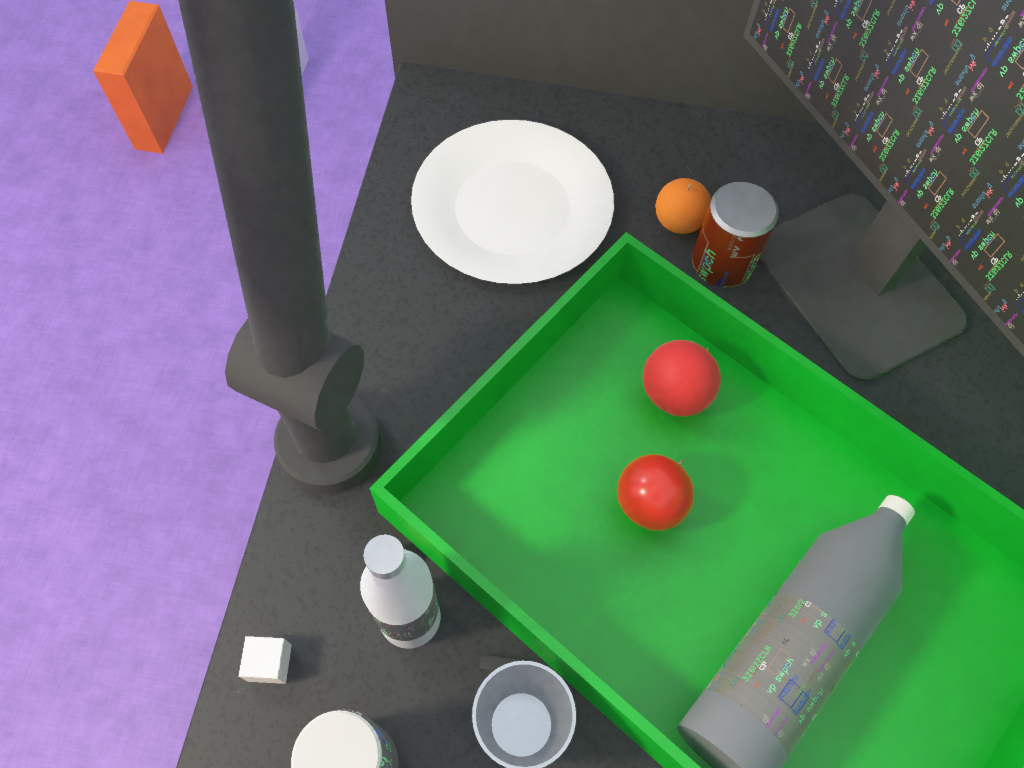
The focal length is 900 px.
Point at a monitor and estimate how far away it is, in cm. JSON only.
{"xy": [926, 155], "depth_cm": 86.5}
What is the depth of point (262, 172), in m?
0.570
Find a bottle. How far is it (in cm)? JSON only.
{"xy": [801, 644], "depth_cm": 78.5}
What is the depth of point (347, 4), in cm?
220.1
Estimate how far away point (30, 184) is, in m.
1.945
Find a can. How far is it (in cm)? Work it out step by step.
Position in the image: (734, 234)
Edge pixels: (703, 224), (765, 245)
Size in pixels = √((765 − 703)² + (245 − 224)²) = 65 px
Physical size ≈ 7.0 cm
Distance from the camera = focal length × physical size / size in pixels = 900 × 7.0 / 65 = 96.9 cm
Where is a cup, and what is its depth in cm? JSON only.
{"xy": [524, 715], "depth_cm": 83.7}
